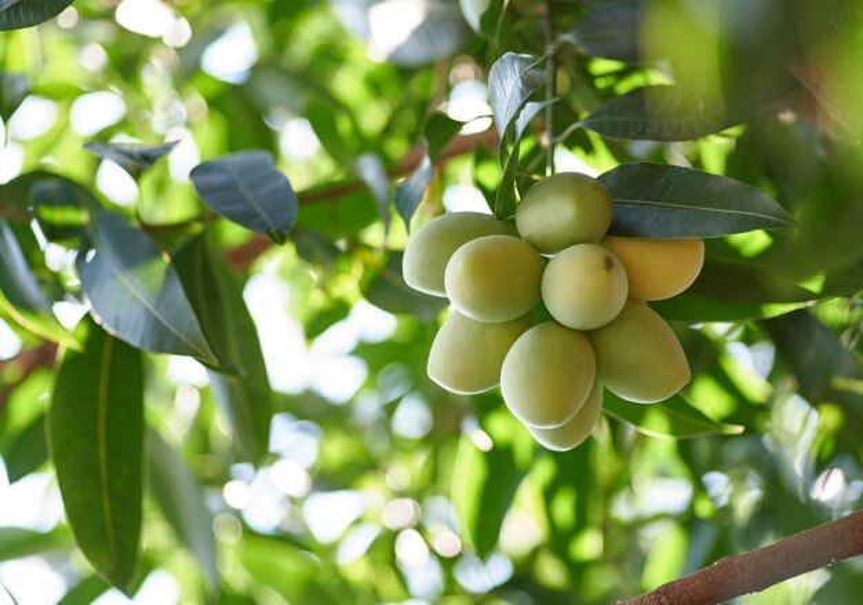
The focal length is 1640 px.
Prompt: Length of the green leaf seen at (101, 449) (longest side)? Report lengths in cm. A rough figure will do. Digits only.
Response: 14

Prompt: Would the cluster of unripe mango seen at (568, 294) go between two walls 21 centimetres apart?
Response: yep

Prompt: Could a parallel gripper set to 3 centimetres close around the green leaf seen at (101, 449)?
Response: nope

